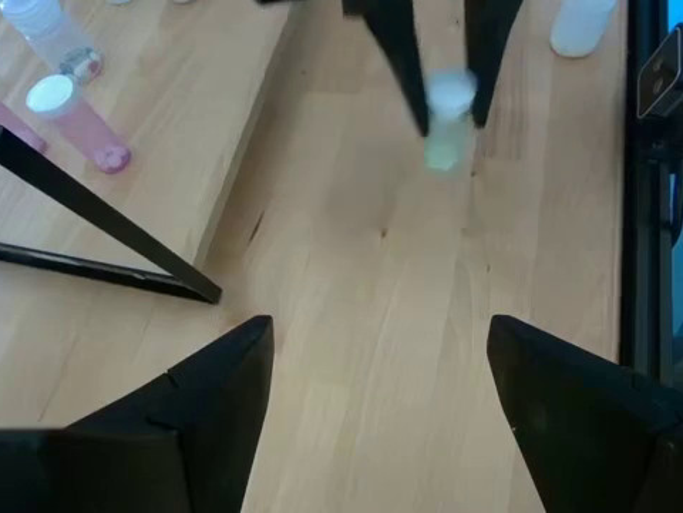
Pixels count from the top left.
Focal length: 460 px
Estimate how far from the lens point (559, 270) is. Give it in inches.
11.2 inches.
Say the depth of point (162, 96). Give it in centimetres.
32.2 centimetres.
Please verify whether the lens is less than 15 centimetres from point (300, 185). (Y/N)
N.
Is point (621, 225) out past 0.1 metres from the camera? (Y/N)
Y.
